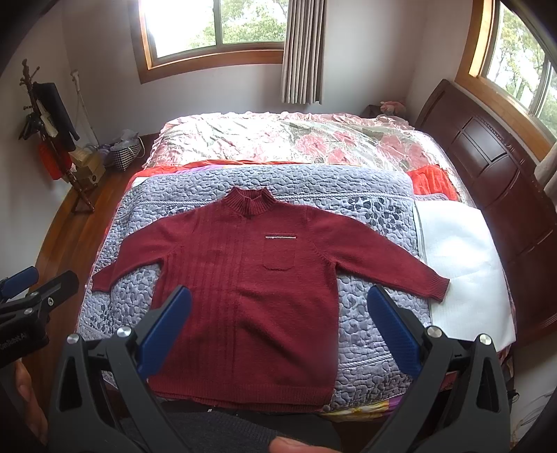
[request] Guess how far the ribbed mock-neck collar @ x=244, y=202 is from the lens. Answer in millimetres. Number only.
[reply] 653
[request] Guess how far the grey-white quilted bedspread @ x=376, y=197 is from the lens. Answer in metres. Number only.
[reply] 0.631
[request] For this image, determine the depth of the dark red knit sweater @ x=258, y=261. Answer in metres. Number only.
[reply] 0.560
